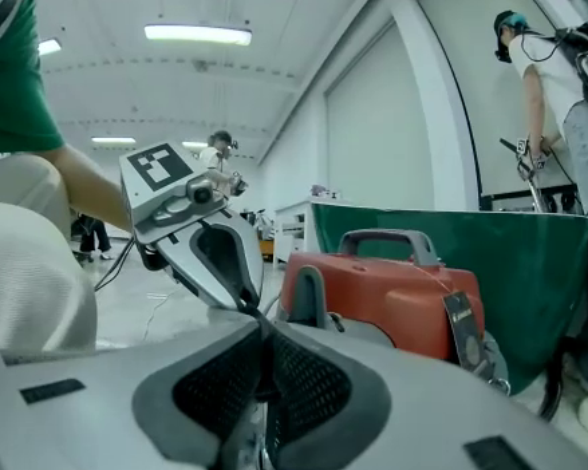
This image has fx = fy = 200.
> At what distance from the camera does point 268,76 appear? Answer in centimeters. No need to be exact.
About 255 cm
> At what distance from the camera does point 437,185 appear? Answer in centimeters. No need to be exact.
About 111 cm
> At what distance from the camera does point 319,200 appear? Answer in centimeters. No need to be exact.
About 177 cm
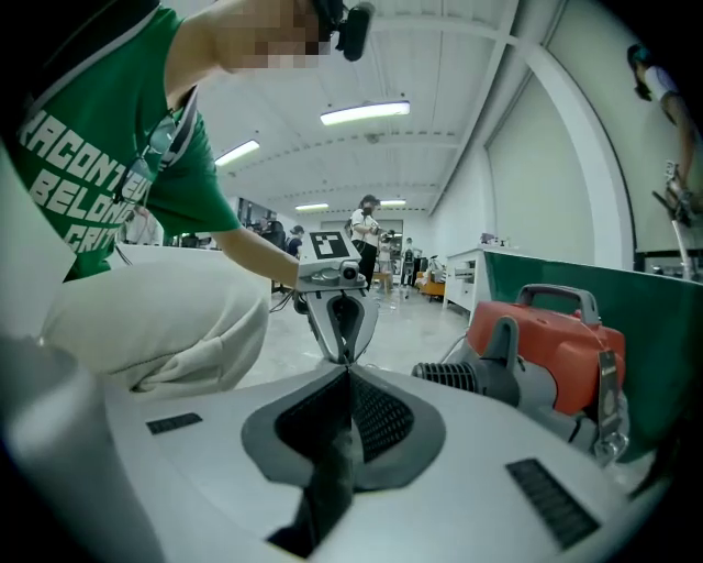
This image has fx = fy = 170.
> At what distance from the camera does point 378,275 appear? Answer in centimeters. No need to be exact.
About 325 cm
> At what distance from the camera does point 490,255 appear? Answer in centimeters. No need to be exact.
About 71 cm
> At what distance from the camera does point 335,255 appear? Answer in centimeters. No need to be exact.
About 24 cm
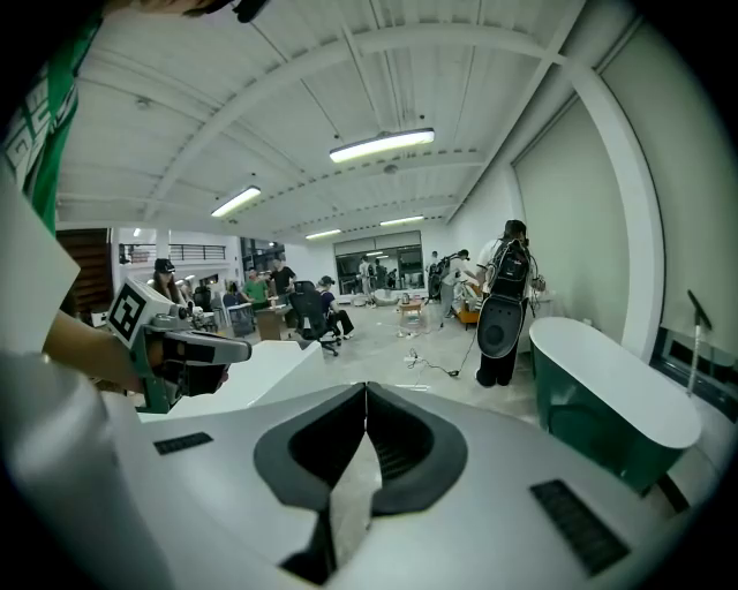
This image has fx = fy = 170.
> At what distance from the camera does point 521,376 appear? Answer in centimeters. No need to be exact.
About 133 cm
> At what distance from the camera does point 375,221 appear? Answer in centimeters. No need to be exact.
About 448 cm
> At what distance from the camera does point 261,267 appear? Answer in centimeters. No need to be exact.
About 467 cm
